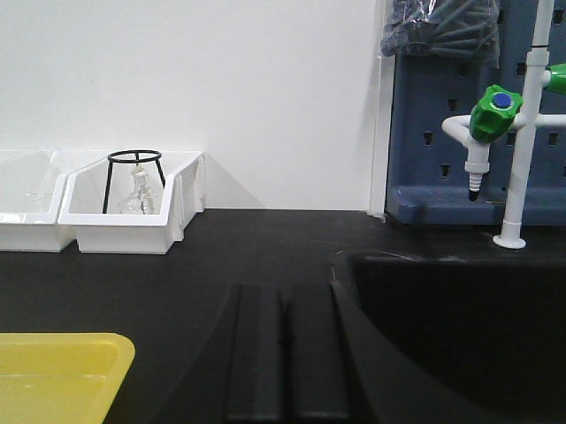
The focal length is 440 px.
Prompt: A puck slides from the green knob horizontally toward the left border of the image. Will it go over the image's central vertical line? Return JSON.
Response: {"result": "yes"}

Prompt: Imagine wiping the image blank with a sideways stroke beginning at the right border. Does the green knob vanish ahead of the centre point? Return JSON.
Response: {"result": "yes"}

Prompt: If the gripper is at the image centre, which way, right or left, must it move in the image to reach the yellow tray @ x=59, y=377? Return JSON.
Response: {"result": "left"}

